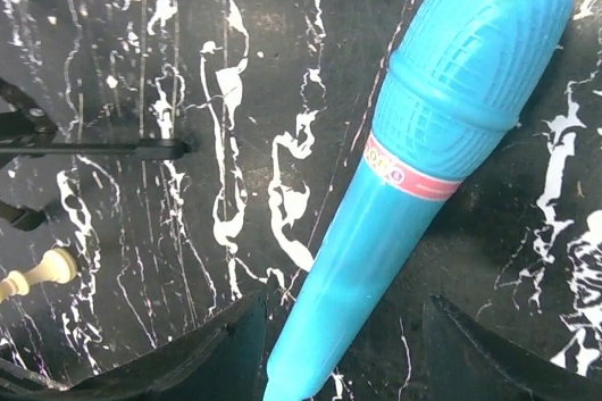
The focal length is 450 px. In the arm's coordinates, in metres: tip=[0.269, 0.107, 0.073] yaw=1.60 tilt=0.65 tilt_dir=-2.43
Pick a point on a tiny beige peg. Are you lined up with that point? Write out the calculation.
Tiny beige peg: at (57, 267)
Going straight down, the gripper lands at: (372, 273)
Error right in the picture ≈ -0.248 m
Error up in the picture ≈ -0.057 m
Picture right, in the arm's axes = (cos(yaw), sin(yaw)) = (cos(1.60), sin(1.60)) = (-0.029, 1.000)
Picture up, in the arm's axes = (-sin(yaw), cos(yaw)) = (-1.000, -0.029)
Move = error right × picture right + error up × picture up = -0.248 × (-0.029, 1.000) + (-0.057) × (-1.000, -0.029) = (0.064, -0.246) m
Goal = tip + move = (0.269, 0.107) + (0.064, -0.246) = (0.333, -0.139) m
Distance to move = √(0.064² + (-0.246)²) = 0.254 m
Lined up (within 0.02 m)? 0.254 ≥ 0.02, so no
